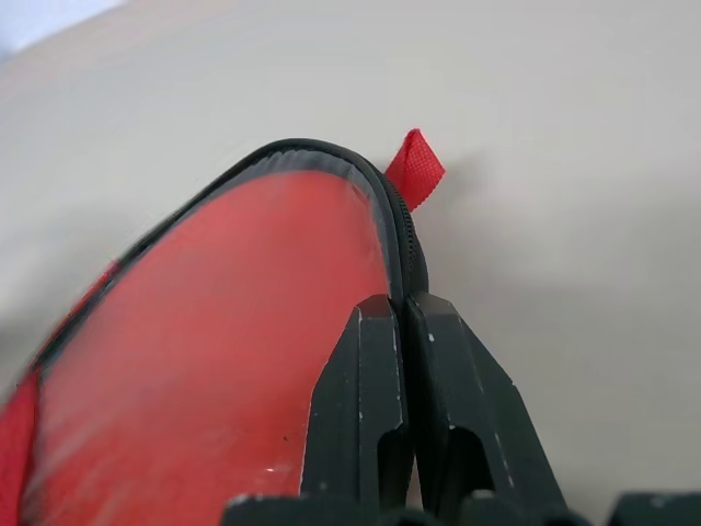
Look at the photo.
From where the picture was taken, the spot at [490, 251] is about 0.157 metres away.
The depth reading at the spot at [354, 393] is 0.065 metres.
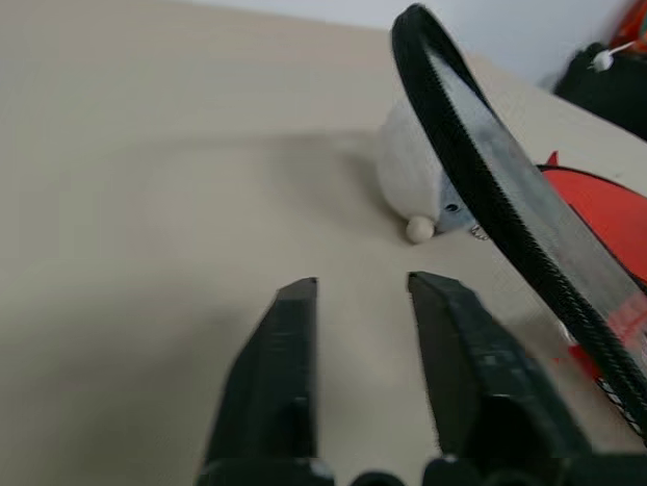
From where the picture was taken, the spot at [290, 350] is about 0.070 metres away.
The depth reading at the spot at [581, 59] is 1.046 metres.
